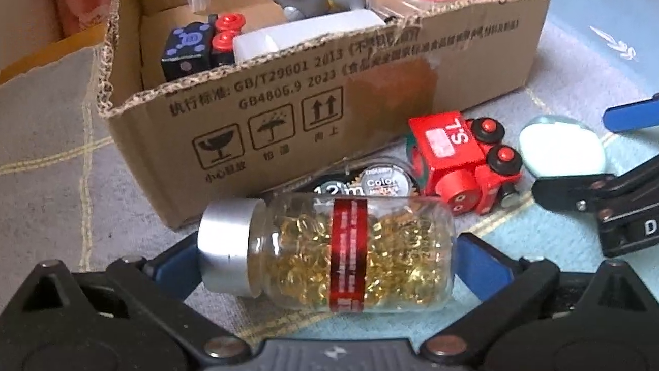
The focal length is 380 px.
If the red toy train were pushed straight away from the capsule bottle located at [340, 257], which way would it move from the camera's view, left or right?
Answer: Right
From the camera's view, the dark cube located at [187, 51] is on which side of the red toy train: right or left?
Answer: Left
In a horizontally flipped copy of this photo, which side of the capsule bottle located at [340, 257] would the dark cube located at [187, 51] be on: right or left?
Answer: Right
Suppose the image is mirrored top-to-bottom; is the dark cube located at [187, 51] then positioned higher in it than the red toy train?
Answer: No
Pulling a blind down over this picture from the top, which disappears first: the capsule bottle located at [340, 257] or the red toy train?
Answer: The red toy train
